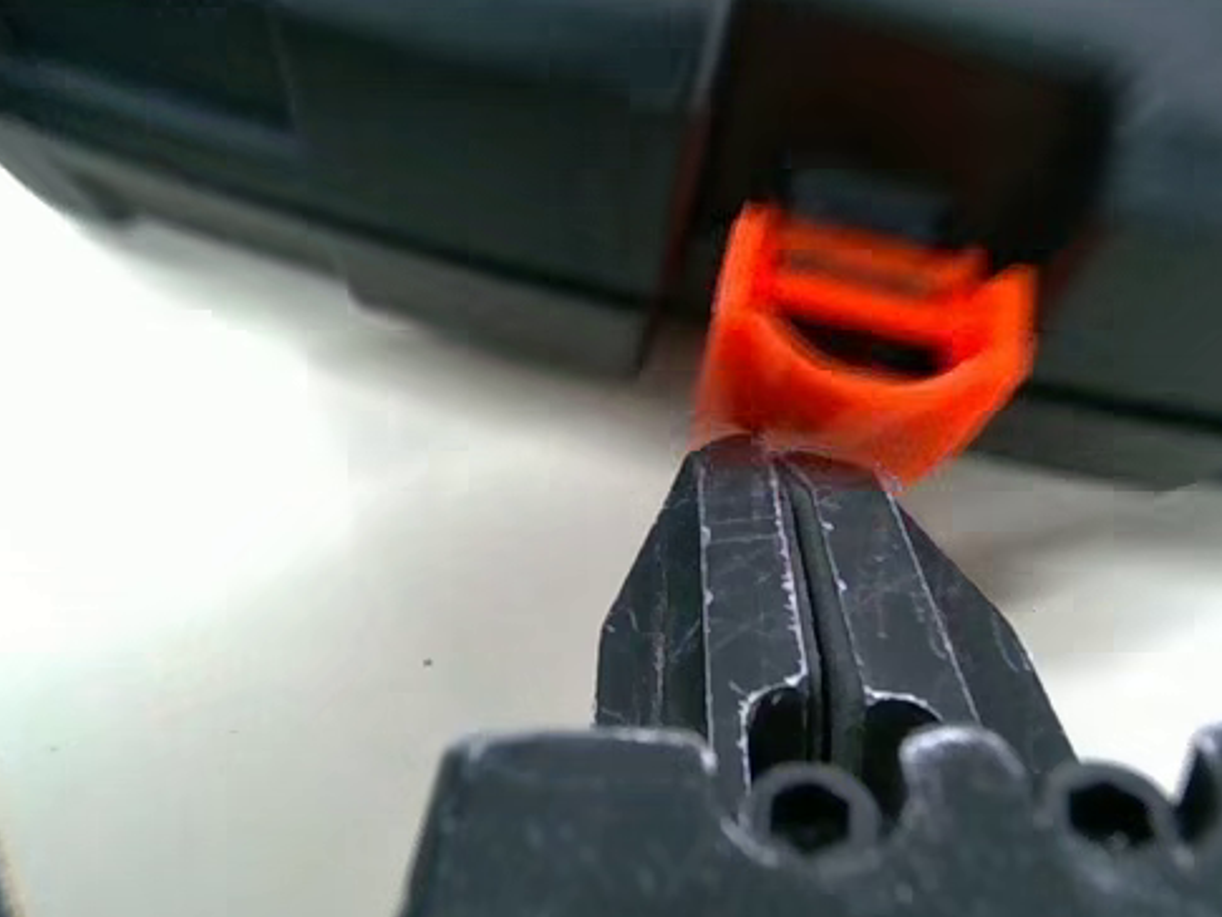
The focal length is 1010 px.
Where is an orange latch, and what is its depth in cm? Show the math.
Position in the image: (797, 275)
Opposite edges: (714, 318), (1020, 382)
Span in the image = √((1020 - 714)² + (382 - 318)²) = 313 px
True span ≈ 2.5 cm
Distance from the camera = focal length · true span / span in the image = 1010 · 2.5 / 313 = 8.1 cm
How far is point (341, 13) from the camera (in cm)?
7.7
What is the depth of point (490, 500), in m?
0.115
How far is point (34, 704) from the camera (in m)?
0.102
